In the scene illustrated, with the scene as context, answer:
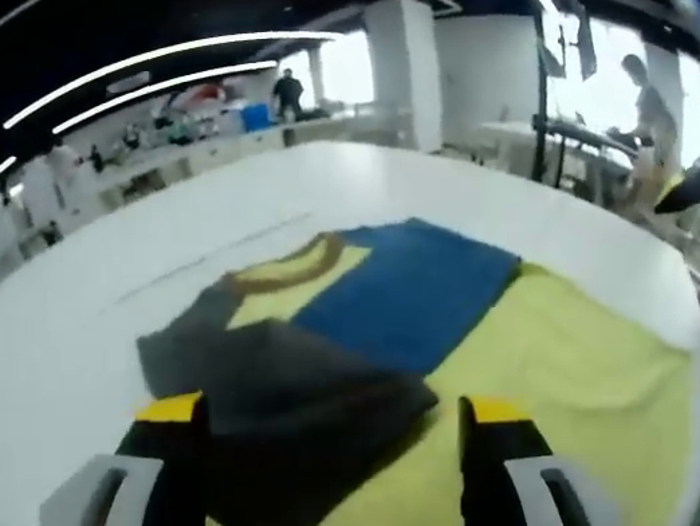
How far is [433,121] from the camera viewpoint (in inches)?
149.77

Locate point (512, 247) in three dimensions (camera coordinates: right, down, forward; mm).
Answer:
(185, -20, 286)

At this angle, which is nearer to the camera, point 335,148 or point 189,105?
point 335,148

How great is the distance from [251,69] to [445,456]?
684.7 centimetres

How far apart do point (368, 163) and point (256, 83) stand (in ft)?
20.00

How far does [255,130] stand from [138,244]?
2.15 m

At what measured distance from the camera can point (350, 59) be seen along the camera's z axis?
4.30 meters

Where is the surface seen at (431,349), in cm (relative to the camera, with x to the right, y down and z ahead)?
(5.4, 5.6, 17.7)

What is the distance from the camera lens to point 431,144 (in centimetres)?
394.4

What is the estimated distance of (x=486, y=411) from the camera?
9.0cm

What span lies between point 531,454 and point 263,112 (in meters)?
2.62

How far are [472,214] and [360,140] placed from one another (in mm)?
2567

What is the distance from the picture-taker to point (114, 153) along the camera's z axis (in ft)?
12.15

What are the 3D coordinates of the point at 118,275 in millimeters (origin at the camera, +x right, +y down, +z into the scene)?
(-320, 12, 300)

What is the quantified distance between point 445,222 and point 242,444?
0.32 m

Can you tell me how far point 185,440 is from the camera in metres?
0.07

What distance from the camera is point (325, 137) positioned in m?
2.93

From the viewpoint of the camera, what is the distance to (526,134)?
1.46 m

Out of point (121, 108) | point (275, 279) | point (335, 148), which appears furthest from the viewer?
point (121, 108)

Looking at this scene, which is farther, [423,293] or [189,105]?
[189,105]

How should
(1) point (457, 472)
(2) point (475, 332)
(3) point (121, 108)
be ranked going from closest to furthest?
(1) point (457, 472) → (2) point (475, 332) → (3) point (121, 108)

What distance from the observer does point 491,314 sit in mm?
201

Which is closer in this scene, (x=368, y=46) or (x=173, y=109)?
(x=368, y=46)
